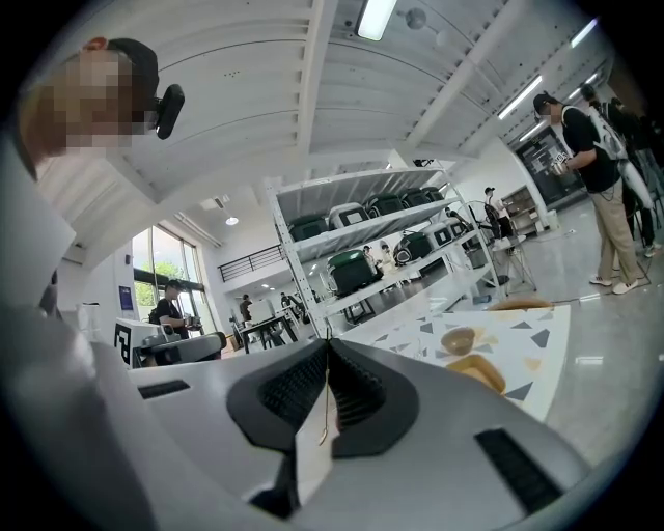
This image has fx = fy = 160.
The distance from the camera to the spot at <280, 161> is 1.7m.
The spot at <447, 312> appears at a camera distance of 0.7m.
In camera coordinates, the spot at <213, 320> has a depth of 5.2m.
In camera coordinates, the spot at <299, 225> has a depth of 1.1m.
